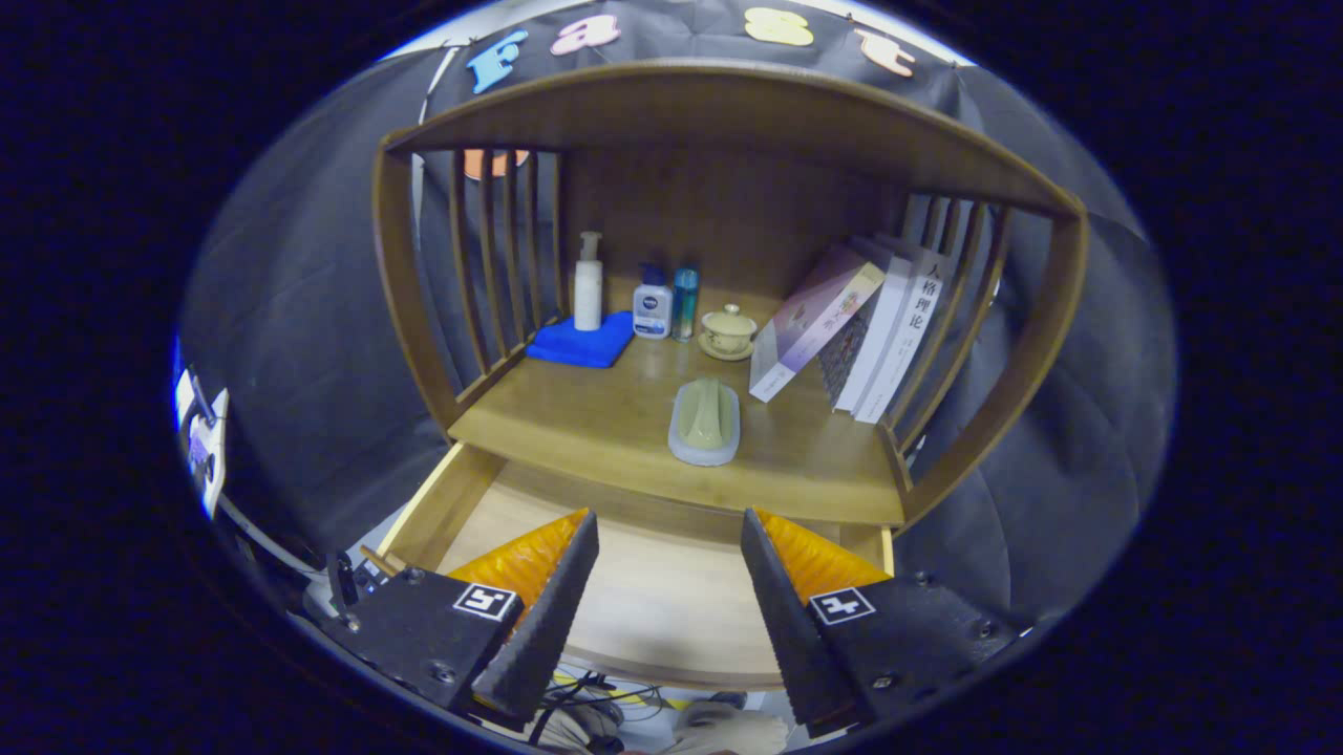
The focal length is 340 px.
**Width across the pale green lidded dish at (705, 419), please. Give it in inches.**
2.9 inches

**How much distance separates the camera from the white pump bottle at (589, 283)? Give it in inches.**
19.9 inches

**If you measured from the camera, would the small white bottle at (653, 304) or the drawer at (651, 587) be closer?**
the drawer

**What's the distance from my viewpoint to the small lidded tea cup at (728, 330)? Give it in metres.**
0.478 metres

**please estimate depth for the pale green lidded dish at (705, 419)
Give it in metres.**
0.326 metres

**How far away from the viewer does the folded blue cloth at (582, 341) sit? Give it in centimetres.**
49.0 centimetres

